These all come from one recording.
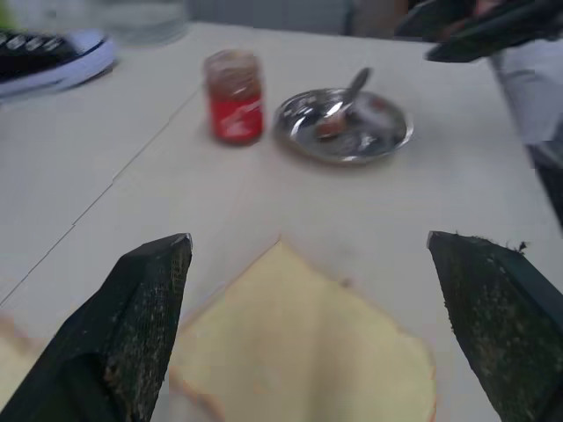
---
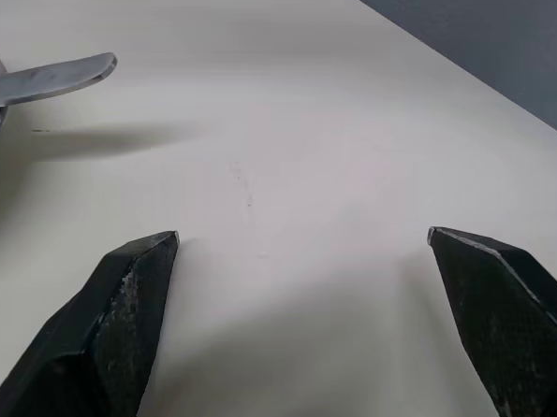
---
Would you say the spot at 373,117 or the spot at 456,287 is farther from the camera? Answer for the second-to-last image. spot at 373,117
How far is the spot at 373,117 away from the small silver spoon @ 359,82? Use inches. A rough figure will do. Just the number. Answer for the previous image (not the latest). 2
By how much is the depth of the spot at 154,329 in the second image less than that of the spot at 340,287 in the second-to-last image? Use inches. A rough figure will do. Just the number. 6
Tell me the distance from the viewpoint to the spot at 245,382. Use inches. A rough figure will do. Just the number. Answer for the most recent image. 3
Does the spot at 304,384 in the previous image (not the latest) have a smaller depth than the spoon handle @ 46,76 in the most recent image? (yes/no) no
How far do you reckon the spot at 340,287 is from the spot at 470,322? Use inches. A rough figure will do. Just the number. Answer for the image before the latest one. 6
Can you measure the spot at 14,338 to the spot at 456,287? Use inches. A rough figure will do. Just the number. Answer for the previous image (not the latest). 10
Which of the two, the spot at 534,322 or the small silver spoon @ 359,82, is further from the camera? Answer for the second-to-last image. small silver spoon @ 359,82
